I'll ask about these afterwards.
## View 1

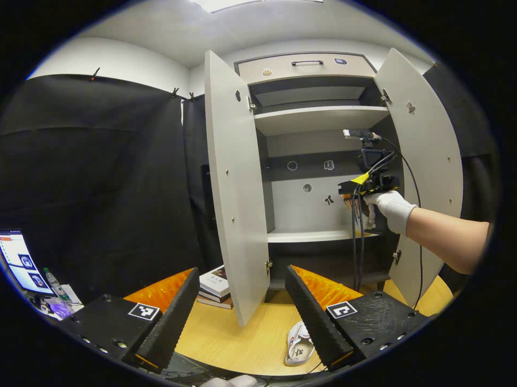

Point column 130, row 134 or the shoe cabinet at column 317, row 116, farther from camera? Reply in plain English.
Point column 130, row 134 is more distant.
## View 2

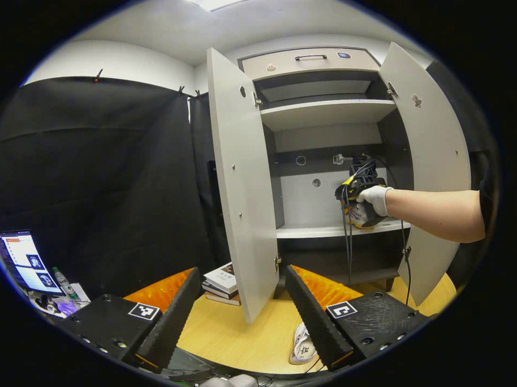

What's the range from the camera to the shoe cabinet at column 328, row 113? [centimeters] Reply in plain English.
Estimated at 45.9 cm.
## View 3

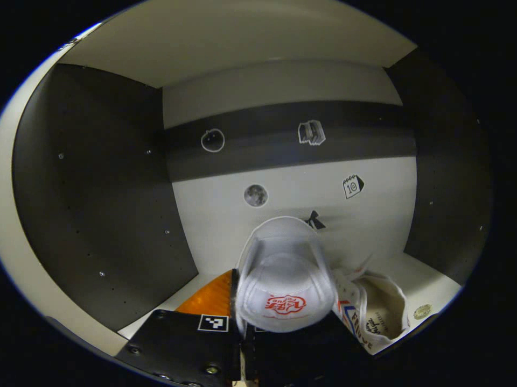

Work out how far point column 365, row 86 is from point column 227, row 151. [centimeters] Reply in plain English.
Just about 27.2 cm.
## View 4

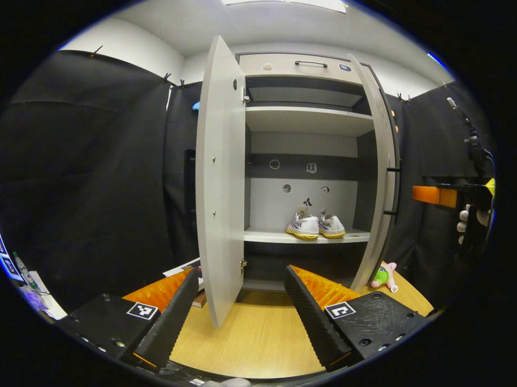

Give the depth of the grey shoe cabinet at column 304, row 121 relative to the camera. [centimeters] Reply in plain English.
Approximately 49.8 cm.
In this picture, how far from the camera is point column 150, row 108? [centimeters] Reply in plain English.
About 70.1 cm from the camera.
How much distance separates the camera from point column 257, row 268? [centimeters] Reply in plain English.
It's about 60.1 cm away.
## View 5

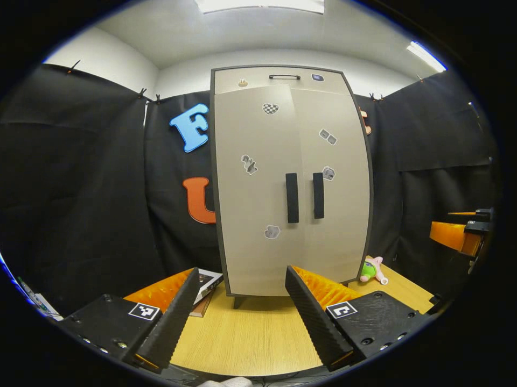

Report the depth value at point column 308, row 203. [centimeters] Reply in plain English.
Maybe 44.7 cm.
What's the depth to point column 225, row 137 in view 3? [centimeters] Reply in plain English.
Approximately 24.1 cm.
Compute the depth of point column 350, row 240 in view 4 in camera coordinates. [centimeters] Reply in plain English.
44.6 cm or so.
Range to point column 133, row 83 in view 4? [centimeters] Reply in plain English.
53.5 cm, roughly.
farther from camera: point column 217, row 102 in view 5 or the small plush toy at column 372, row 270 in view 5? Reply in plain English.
The small plush toy at column 372, row 270 in view 5, it's more distant.
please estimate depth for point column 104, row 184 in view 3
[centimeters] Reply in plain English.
I'd estimate 14.2 cm.
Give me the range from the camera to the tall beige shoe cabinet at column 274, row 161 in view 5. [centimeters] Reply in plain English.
Depth: 42.3 cm.
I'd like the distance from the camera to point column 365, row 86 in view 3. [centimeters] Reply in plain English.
Around 19.3 cm.
